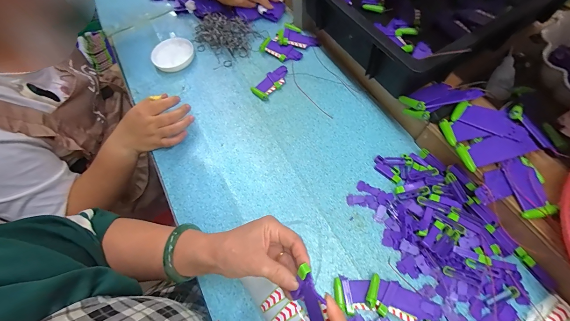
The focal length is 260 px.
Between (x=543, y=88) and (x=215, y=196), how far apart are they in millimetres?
564

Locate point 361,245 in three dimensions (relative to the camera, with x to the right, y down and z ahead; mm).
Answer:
(115, 128, 394)

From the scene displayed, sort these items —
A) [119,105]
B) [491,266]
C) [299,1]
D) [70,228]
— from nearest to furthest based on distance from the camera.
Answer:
[70,228] < [491,266] < [299,1] < [119,105]

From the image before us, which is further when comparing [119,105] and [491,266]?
[119,105]

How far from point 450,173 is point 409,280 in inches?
6.71

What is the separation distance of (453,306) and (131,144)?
0.560 meters

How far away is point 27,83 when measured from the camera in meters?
0.427

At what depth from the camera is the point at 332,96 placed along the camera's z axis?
0.520 meters

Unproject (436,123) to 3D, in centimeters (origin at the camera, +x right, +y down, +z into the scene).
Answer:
(23.5, -5.7, 40.6)

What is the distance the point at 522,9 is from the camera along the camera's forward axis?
367 mm

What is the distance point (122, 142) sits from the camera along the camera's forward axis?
466 millimetres

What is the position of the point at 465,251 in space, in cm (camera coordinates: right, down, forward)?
(24.9, 12.6, 36.2)

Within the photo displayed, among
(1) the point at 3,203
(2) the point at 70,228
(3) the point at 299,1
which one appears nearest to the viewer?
(2) the point at 70,228

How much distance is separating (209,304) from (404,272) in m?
0.281

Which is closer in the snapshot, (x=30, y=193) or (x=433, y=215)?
(x=433, y=215)

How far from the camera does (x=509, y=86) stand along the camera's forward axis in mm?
405

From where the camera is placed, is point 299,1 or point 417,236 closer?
point 417,236

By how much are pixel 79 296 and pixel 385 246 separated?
14.44 inches

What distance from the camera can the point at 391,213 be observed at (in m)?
0.401

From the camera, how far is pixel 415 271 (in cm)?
36.7

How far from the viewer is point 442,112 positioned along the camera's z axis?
40.2 centimetres

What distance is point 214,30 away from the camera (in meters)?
0.560

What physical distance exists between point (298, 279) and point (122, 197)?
58.3cm
